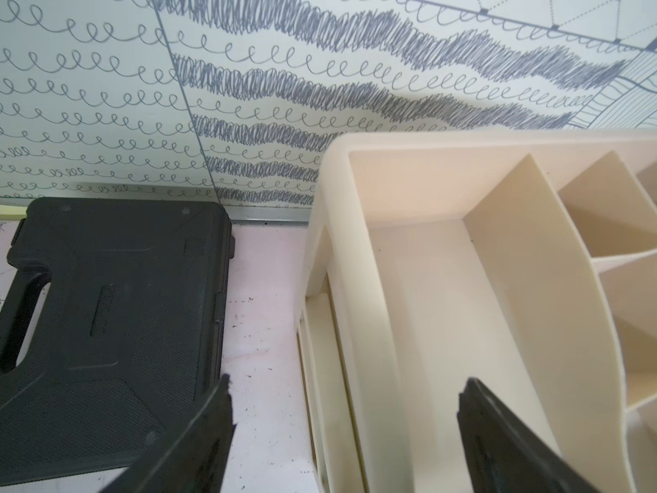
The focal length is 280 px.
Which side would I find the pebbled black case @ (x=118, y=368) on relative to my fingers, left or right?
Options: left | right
left
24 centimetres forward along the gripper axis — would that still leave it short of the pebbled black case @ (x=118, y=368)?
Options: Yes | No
No
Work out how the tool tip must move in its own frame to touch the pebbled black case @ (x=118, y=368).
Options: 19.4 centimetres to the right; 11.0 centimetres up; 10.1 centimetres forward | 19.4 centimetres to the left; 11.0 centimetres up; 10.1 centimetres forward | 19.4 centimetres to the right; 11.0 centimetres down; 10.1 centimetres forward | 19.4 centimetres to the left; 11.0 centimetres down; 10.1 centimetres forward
19.4 centimetres to the left; 11.0 centimetres down; 10.1 centimetres forward
